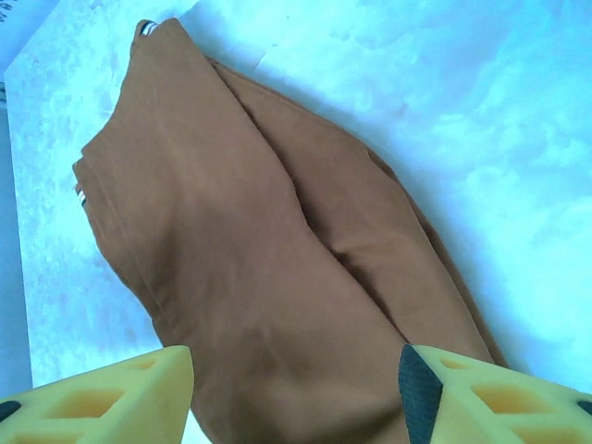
distance from camera to the pants at (250,277):
11.3 in
distance from camera to point (270,371):
10.9 in
distance from camera to point (229,230):
11.7 in
distance from camera to point (445,154):
8.8 in
